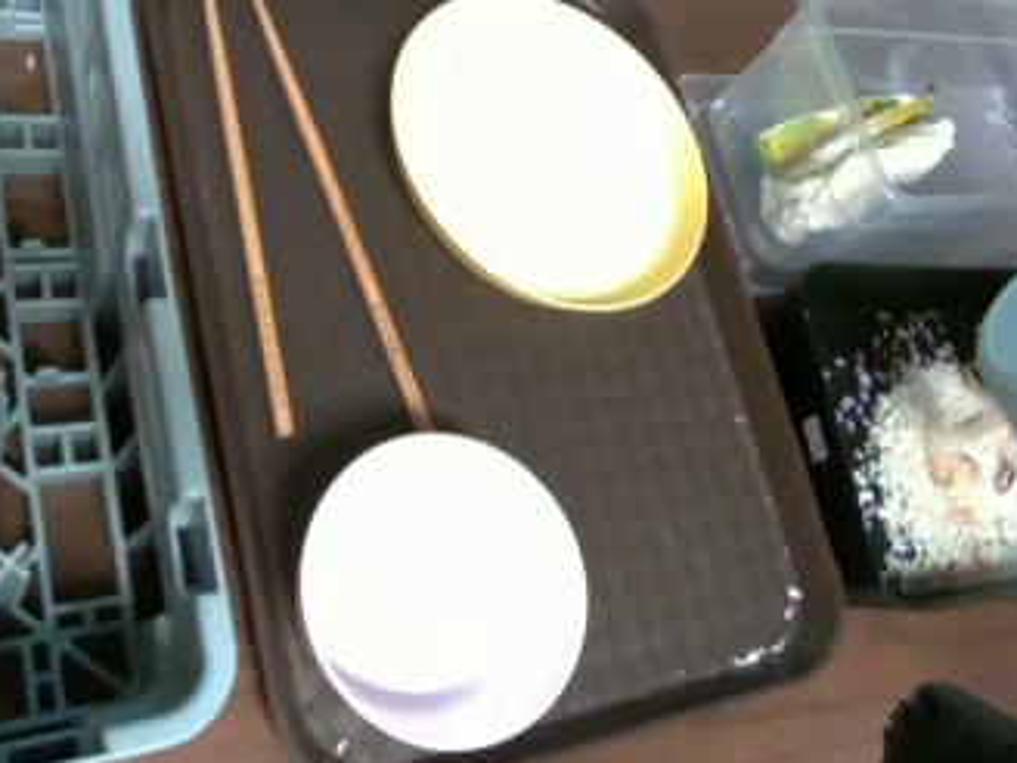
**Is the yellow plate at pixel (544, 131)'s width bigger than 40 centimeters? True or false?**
false

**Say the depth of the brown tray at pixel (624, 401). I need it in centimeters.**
approximately 50.6 centimeters

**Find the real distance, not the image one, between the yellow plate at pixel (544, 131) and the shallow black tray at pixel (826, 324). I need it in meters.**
approximately 0.199 meters

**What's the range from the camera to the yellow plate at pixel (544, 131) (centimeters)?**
approximately 53.9 centimeters

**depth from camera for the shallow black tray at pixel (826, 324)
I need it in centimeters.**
approximately 57.7 centimeters

